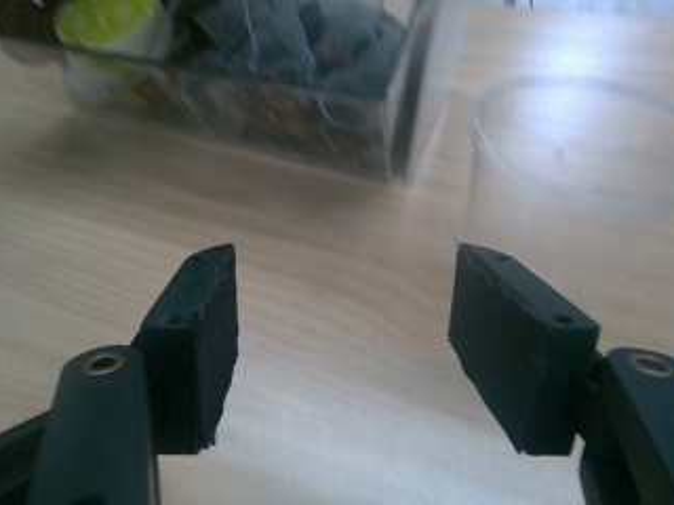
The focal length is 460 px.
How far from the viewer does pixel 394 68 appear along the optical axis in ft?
0.647

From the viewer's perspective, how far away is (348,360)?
0.197 metres

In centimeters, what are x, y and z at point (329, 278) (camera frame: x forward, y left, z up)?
(22.8, 0.4, -1.3)

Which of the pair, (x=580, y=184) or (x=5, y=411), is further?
(x=580, y=184)

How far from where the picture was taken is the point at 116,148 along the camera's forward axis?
30.3 centimetres

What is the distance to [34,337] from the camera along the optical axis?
0.669ft

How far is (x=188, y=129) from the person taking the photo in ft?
0.997

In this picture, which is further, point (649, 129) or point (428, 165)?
point (649, 129)

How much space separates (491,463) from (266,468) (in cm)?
8.3

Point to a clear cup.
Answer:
(586,158)

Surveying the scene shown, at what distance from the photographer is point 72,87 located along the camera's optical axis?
0.308 meters

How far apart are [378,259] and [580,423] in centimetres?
16.6

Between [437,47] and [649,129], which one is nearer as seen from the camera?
[437,47]

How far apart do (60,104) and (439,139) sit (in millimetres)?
290

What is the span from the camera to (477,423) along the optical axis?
180 millimetres

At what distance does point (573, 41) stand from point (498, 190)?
0.224 m

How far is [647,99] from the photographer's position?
337mm

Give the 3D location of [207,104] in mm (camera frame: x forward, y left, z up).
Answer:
(260, 75, 86)
